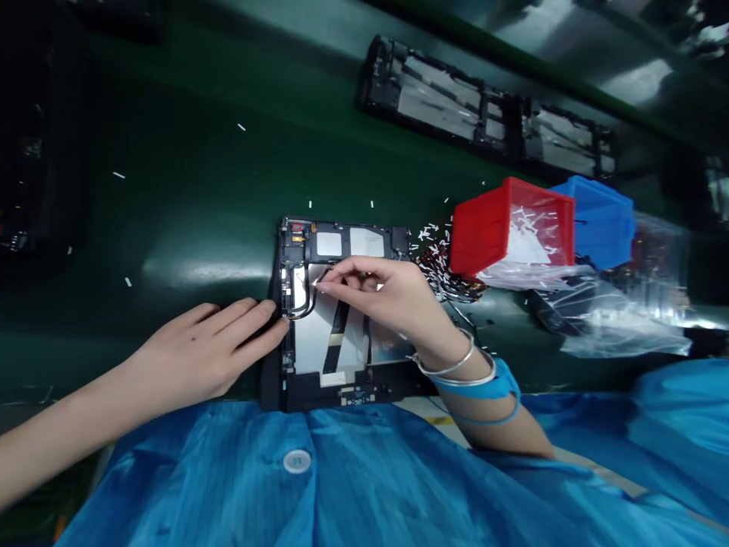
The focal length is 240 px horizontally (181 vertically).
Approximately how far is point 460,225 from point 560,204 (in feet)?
0.358

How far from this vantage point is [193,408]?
0.190 m

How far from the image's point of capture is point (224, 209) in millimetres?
210

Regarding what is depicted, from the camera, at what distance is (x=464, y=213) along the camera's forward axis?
339 mm

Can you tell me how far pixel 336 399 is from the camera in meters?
0.228

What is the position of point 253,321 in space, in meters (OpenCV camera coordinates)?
(-0.079, 0.046, 0.156)

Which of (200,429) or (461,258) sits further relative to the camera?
(461,258)

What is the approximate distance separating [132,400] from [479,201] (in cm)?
40.1

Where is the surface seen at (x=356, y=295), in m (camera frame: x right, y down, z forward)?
(-0.007, 0.023, 0.193)

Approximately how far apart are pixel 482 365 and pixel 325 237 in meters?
0.195

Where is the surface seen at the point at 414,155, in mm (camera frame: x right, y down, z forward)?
(61, -204, 336)

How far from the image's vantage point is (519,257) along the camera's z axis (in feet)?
1.064

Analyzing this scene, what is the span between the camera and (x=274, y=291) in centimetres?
21.2

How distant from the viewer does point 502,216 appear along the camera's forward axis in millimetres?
293

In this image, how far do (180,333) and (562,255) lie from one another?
1.317 feet

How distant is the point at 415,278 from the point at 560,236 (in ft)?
0.781

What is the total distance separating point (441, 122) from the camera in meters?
0.357

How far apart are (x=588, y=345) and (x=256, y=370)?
0.426m

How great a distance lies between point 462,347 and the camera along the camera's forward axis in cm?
20.8
